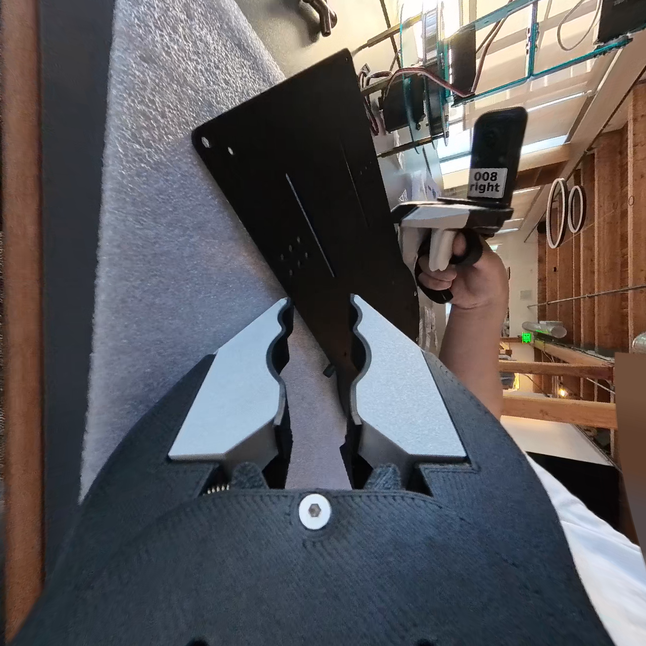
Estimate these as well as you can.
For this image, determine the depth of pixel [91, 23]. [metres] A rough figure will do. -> about 0.08 metres
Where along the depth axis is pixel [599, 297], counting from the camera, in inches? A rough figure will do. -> about 184 inches
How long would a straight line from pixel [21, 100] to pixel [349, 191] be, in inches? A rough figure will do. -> about 5 inches
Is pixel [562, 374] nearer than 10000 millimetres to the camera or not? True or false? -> true
